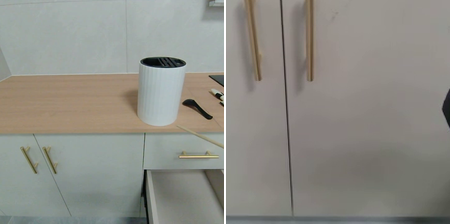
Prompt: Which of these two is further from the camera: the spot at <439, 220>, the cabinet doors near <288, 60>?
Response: the spot at <439, 220>

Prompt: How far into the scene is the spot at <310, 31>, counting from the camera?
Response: 18 inches

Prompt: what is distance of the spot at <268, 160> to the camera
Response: 25 inches

